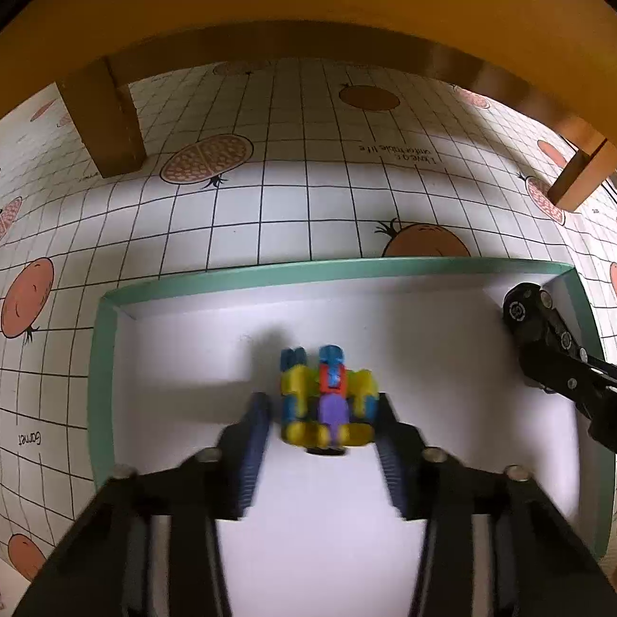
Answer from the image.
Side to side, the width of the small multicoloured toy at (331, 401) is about 36 millimetres.
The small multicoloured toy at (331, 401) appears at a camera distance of 100 millimetres.
